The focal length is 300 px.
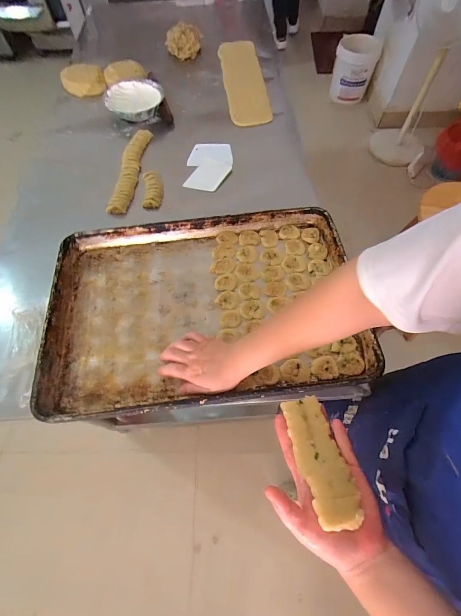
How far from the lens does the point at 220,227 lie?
667mm

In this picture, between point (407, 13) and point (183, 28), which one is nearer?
point (183, 28)

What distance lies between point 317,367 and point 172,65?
3.684ft

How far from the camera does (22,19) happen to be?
5.040 ft

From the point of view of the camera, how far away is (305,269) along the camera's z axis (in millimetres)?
635

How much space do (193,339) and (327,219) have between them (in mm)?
402

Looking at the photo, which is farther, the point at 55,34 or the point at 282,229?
the point at 55,34

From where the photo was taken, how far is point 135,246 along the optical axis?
2.165 ft

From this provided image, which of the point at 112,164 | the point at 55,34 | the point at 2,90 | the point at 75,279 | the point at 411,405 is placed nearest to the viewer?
the point at 411,405

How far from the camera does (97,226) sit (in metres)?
0.834

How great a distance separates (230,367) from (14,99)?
6.108 ft

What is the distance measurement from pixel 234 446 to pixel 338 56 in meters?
2.330

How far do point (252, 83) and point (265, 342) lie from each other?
799mm

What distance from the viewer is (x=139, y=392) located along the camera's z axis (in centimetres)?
52.4

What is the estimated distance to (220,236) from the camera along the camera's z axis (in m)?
0.671

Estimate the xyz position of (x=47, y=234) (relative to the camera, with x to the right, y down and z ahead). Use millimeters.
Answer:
(-469, -187, 761)

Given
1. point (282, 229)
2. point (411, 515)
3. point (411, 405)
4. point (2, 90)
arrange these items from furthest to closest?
point (2, 90)
point (282, 229)
point (411, 405)
point (411, 515)

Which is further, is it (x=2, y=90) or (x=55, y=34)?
(x=55, y=34)

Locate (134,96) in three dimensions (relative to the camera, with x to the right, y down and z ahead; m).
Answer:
(-0.278, -0.610, 0.858)

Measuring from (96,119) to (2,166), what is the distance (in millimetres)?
275

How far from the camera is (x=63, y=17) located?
5.082ft

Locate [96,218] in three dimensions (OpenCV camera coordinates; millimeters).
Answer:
(-379, -252, 840)

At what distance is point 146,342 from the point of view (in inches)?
22.11
